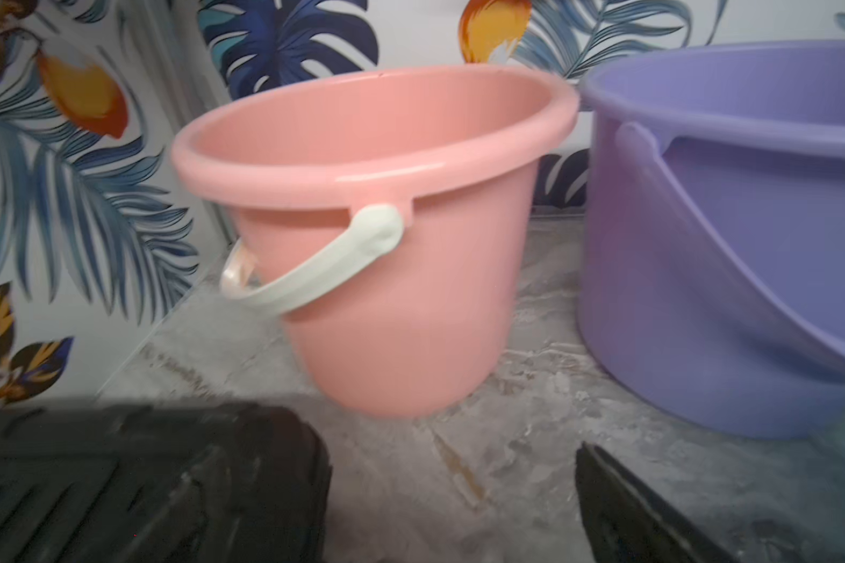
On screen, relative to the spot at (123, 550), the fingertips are higher.
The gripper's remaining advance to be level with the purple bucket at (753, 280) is 0.06 metres.
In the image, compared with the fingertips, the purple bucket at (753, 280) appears higher.
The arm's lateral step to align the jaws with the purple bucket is 0.13 metres right.
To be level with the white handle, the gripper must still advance 0.05 metres.
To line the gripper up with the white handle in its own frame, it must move 0.04 metres up.
